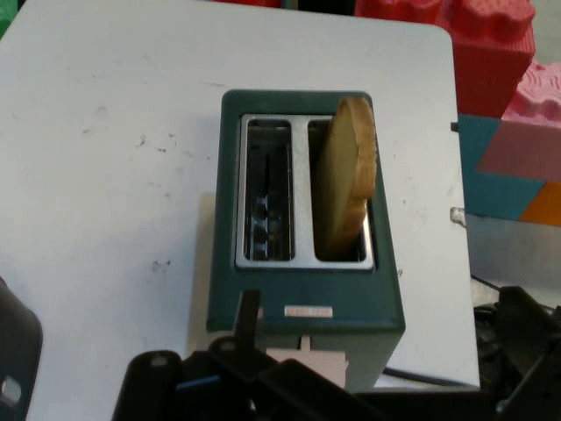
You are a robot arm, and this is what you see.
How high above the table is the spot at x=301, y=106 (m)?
0.161 m
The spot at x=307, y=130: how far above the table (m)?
0.150 m
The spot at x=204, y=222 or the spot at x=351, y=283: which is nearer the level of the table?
the spot at x=204, y=222
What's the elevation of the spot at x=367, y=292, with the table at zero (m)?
0.162 m
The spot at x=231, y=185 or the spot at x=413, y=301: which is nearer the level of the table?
the spot at x=413, y=301
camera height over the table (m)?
0.474 m
